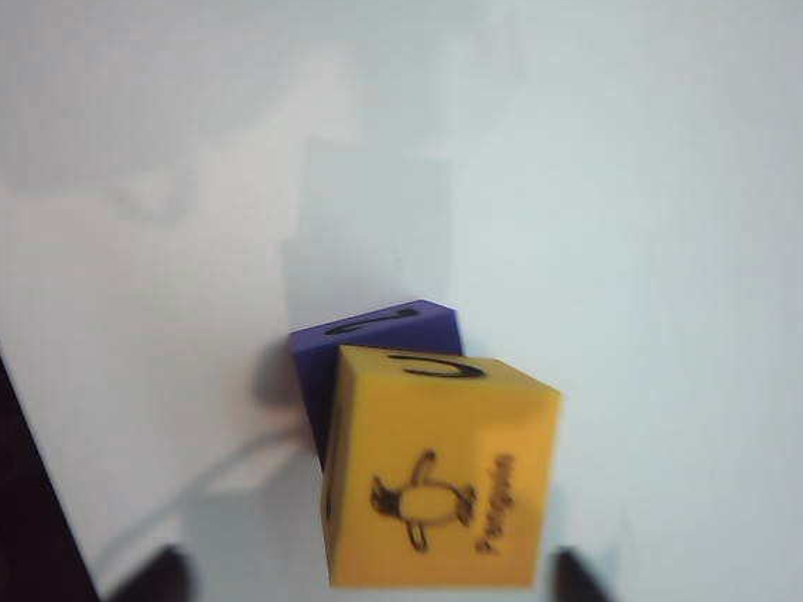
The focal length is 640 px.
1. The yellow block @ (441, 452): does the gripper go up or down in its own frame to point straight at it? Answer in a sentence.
Move down.
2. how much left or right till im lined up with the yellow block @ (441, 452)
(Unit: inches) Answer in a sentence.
My estimate is 0.4 in right.
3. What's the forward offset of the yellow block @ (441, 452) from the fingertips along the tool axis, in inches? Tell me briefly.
Still 1.8 in.
